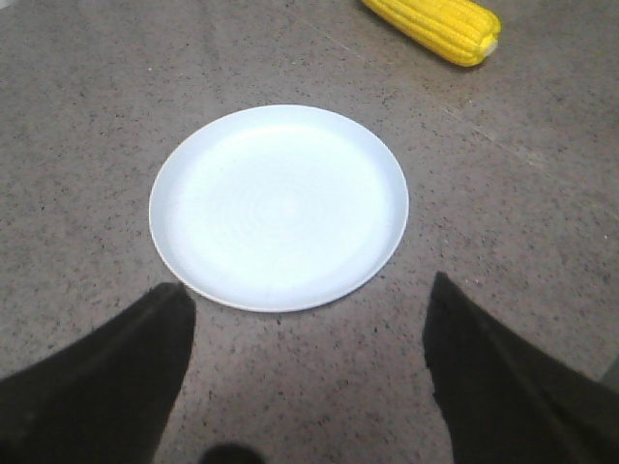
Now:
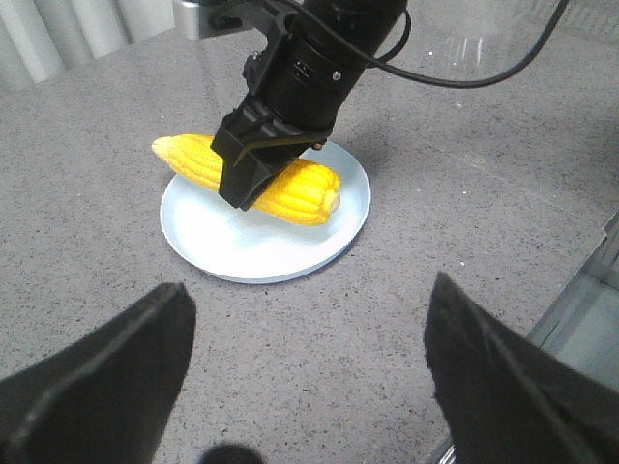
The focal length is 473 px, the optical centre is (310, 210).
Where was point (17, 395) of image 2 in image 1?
on the gripper
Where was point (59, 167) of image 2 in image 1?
[23, 132]
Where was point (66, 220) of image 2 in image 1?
[33, 208]
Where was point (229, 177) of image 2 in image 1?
moved
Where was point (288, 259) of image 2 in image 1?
[306, 280]
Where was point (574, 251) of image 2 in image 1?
out of view
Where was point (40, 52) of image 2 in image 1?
out of view
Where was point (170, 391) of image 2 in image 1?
on the gripper
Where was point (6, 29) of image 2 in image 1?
out of view
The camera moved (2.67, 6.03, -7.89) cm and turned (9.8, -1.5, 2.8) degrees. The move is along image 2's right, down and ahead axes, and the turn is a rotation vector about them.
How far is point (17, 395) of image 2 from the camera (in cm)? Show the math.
In image 1: it moves with the camera, so can't triangulate
Depth ≈ 6.7 cm
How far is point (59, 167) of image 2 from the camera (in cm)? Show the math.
In image 1: (23, 132)
Lens distortion: small
Without the rotation = (23, 132) rotated by (-9.8, 1.5, -2.8) degrees = (41, 228)
Shift in y = 228 − 167 = 61 px
Pixels from centre = 228 − 210 = 18 px
Depth = (focal length × move down − pixels from centre × move ahead) / shift = (473 × 6.03 − 18 × (-7.89)) / 61 = (2852.19 − (-142.02)) / 61 = 2994.21 / 61 = 49.1 cm
